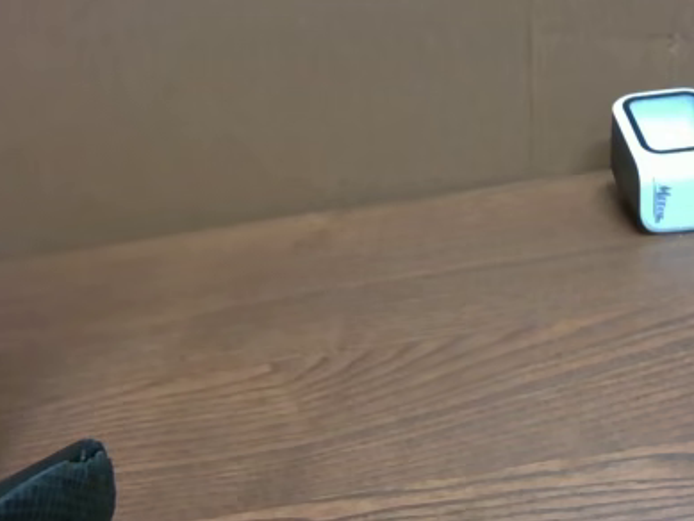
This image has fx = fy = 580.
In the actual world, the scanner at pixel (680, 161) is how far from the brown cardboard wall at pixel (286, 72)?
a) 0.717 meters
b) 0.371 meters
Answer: b) 0.371 meters
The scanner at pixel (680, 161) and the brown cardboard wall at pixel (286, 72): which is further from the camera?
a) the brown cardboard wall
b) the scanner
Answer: a) the brown cardboard wall
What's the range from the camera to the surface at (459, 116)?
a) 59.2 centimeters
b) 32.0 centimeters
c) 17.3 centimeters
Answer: a) 59.2 centimeters
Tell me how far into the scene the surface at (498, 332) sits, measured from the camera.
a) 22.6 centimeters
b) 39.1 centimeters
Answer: b) 39.1 centimeters
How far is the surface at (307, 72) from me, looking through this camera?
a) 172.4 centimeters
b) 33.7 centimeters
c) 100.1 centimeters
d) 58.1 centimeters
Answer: d) 58.1 centimeters
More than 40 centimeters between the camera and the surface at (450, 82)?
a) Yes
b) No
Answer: a) Yes
